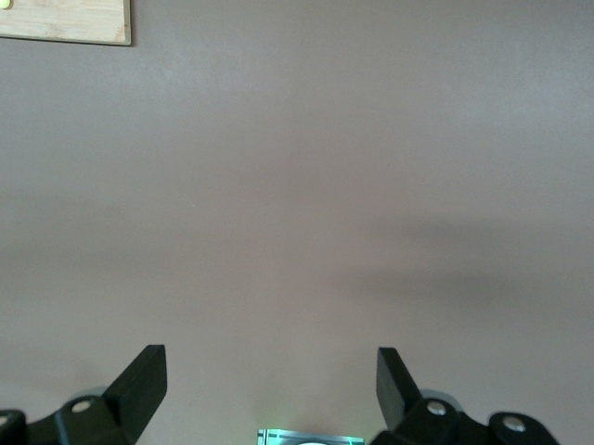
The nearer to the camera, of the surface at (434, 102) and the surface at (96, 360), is the surface at (434, 102).
